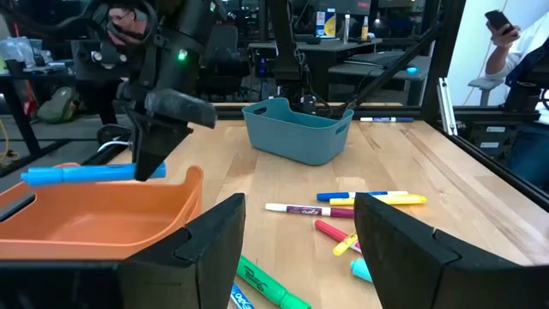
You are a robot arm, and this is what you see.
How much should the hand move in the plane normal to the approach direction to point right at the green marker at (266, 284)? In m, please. You'd move 0.021 m left and 0.149 m down.
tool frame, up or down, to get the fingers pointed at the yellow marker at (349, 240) Move the gripper down.
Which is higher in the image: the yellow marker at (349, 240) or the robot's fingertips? The robot's fingertips are higher in the image.
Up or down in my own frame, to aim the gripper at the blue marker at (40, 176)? The gripper should go down.
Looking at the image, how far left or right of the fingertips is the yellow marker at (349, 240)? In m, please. Around 0.071 m right.
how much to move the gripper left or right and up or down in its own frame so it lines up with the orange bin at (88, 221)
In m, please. Go 0.264 m left and 0.152 m down.
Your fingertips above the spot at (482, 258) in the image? Yes.
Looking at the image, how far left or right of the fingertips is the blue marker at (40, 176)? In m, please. Around 0.236 m left.
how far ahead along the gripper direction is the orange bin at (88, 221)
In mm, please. 220 mm ahead.
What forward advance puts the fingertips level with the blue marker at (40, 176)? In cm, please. Approx. 14.2 cm.
